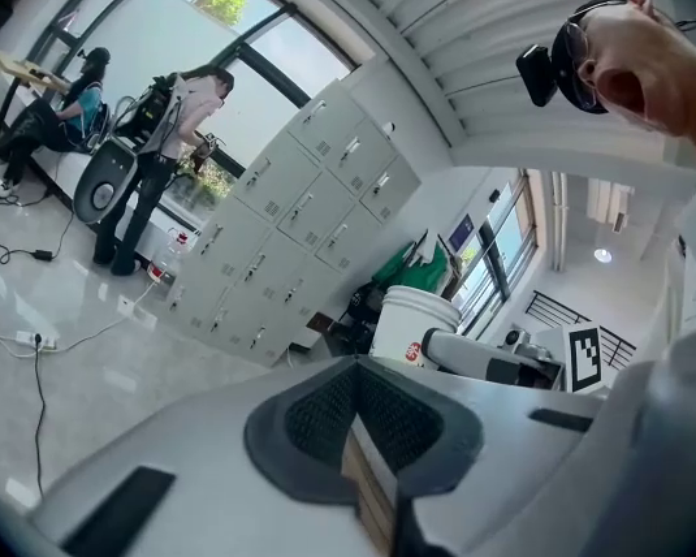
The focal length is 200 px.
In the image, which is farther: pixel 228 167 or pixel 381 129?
pixel 228 167

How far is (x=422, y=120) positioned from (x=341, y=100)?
1151 mm

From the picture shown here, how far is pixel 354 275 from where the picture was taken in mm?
1989

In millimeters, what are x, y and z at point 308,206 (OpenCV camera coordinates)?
(-234, -428, 1108)

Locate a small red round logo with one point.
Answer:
(414, 353)

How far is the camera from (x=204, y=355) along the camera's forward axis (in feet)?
3.686

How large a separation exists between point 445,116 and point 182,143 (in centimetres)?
251.2

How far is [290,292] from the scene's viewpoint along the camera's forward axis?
4.271 ft

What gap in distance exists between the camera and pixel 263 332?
1348mm

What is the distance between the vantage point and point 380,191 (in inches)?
48.85

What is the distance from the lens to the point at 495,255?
138.49 inches

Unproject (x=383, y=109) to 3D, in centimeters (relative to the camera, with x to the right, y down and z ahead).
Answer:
(31.0, -149.9, 138.2)

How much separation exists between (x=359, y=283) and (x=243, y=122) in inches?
73.65

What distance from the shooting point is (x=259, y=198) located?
984mm

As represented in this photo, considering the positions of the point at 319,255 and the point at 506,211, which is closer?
the point at 319,255

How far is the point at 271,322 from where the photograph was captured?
1338mm

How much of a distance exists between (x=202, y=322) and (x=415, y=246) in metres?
1.903

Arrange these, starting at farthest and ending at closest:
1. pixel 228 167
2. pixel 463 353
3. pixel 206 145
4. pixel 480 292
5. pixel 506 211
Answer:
pixel 480 292
pixel 506 211
pixel 228 167
pixel 206 145
pixel 463 353
